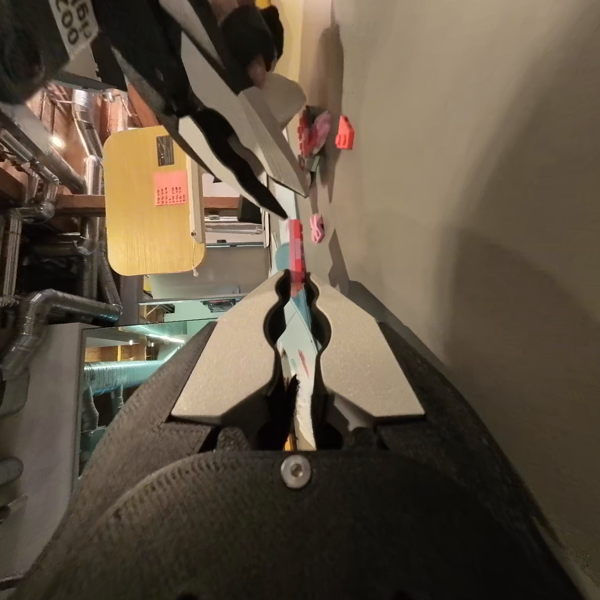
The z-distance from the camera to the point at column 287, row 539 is 0.04 metres.
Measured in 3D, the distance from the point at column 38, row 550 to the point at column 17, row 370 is 1.53 metres.
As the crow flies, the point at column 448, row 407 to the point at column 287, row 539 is 0.05 metres.
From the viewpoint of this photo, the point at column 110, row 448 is 0.06 metres away.
